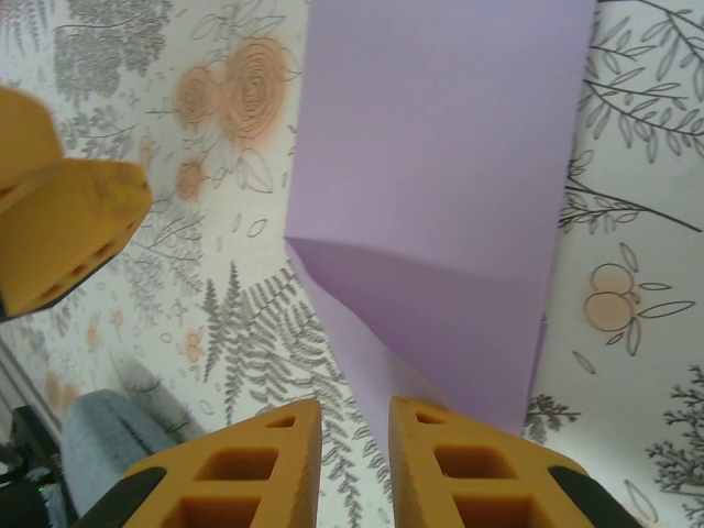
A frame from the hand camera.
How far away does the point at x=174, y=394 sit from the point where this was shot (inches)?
8.8 inches
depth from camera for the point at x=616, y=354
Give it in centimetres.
10.3 centimetres
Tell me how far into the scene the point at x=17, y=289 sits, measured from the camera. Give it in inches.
5.6 inches
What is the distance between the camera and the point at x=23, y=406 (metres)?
0.366 metres
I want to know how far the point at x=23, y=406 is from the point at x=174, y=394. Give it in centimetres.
24.2 centimetres
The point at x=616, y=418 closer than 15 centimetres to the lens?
yep
